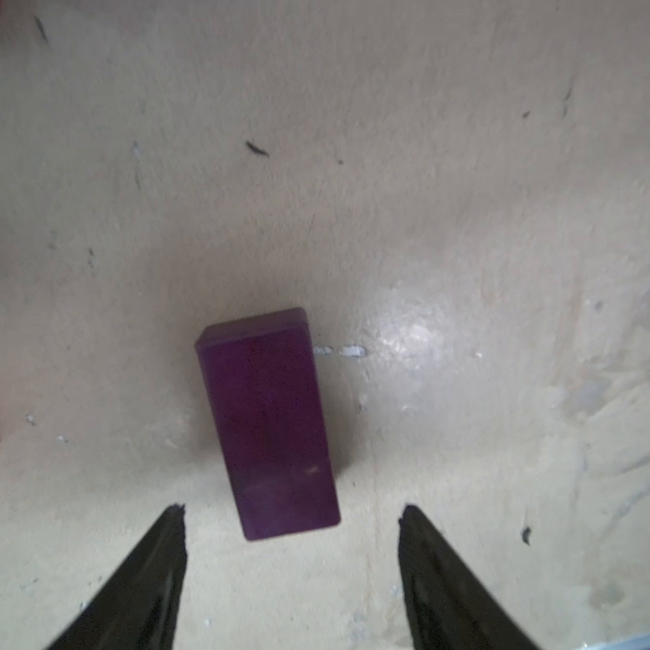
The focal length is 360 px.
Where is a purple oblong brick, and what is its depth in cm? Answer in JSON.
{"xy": [255, 353], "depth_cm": 9.1}
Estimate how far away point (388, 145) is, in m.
0.092
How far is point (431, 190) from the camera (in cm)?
9.5
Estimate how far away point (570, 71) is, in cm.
8.9
